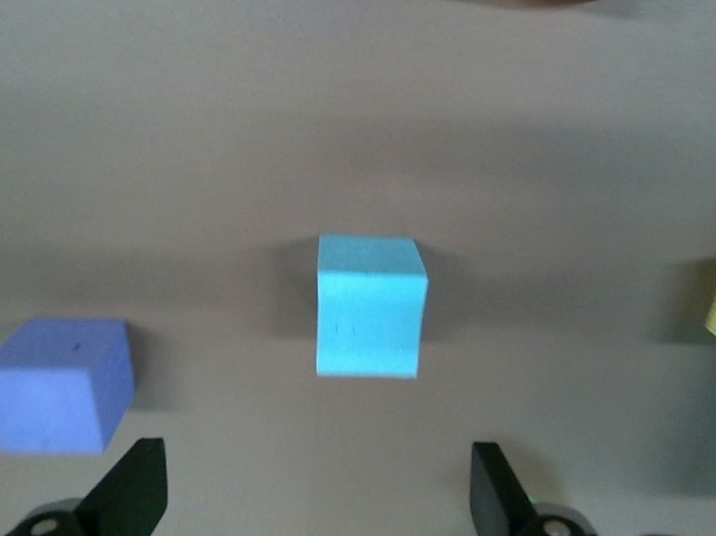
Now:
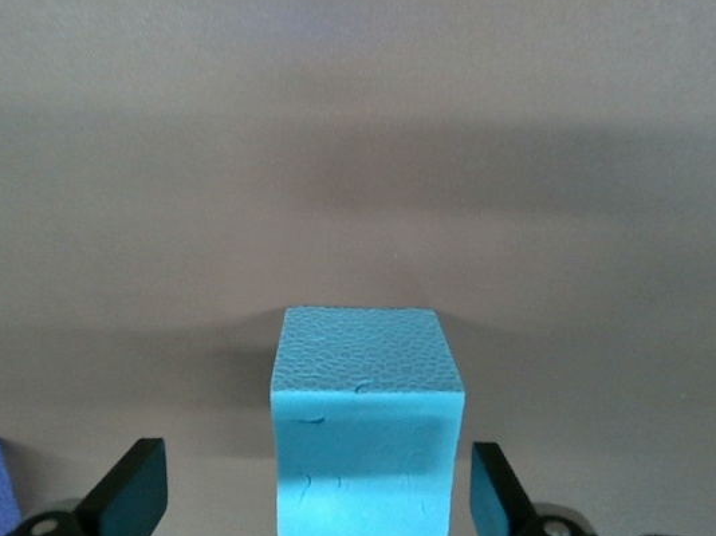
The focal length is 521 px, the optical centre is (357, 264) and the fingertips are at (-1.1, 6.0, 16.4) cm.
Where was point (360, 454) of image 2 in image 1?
[367, 313]
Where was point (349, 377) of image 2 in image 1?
[362, 268]
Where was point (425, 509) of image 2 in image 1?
[404, 351]
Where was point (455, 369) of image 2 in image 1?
[424, 270]
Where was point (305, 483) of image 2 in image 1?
[335, 329]
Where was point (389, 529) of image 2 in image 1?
[383, 363]
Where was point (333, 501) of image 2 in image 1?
[351, 343]
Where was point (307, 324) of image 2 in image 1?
[334, 244]
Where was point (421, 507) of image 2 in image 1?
[402, 349]
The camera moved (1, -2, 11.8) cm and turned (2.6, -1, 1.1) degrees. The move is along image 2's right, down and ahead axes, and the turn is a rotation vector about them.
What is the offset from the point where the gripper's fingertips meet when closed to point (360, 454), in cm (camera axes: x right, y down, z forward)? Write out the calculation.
In image 1: (367, 313)
Lens distortion: small
Without the rotation = (367, 313) rotated by (-2.6, 1, -1.1) degrees = (377, 337)
Parallax in y = 337 - 454 = -117 px
Pixels from centre = 337 - 264 = 73 px
Depth = (focal length * move down - pixels from centre * move ahead) / parallax = (521 * (-2) - 73 * 11.8) / (-117) = (-1042 - 861.4) / (-117) = -1903.4 / (-117) = 16.3 cm
Right of the camera = (x - centre x) * depth / focal length = (360 - 357) * 16.3 / 521 = 0.1 cm
Down from the camera = (y - centre y) * depth / focal length = (454 - 264) * 16.3 / 521 = 5.9 cm
From the fingertips = (right, down, depth) - fingertips = (0.1, 5.9, 16.3) - (-1.1, 6.0, 16.4) = (1.2, -0.1, -0.1) cm
Would the fingertips close on that exact spot? yes
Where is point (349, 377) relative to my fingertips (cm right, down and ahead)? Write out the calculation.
In image 1: (362, 268)
Lens distortion: small
Without the rotation = (362, 268) rotated by (-2.6, 1, -1.1) degrees = (371, 291)
Parallax in y = 291 - 377 = -86 px
Pixels from centre = 291 - 264 = 27 px
Depth = (focal length * move down - pixels from centre * move ahead) / parallax = (521 * (-2) - 27 * 11.8) / (-86) = (-1042 - 318.6) / (-86) = -1360.6 / (-86) = 15.8 cm
Right of the camera = (x - centre x) * depth / focal length = (349 - 357) * 15.8 / 521 = -0.2 cm
Down from the camera = (y - centre y) * depth / focal length = (377 - 264) * 15.8 / 521 = 3.4 cm
From the fingertips = (right, down, depth) - fingertips = (-0.2, 3.4, 15.8) - (-1.1, 6.0, 16.4) = (0.9, -2.6, -0.6) cm
Would the fingertips close on that exact spot? no
